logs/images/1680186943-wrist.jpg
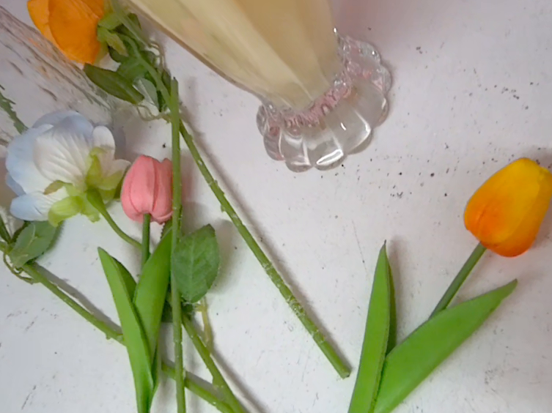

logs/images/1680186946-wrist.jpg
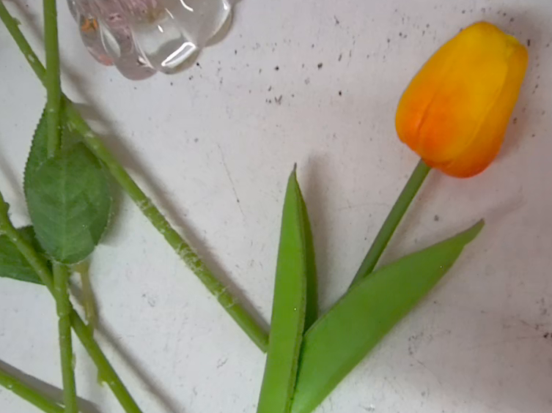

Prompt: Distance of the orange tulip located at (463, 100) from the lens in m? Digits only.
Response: 0.151

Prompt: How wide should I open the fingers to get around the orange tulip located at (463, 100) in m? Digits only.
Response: 0.032

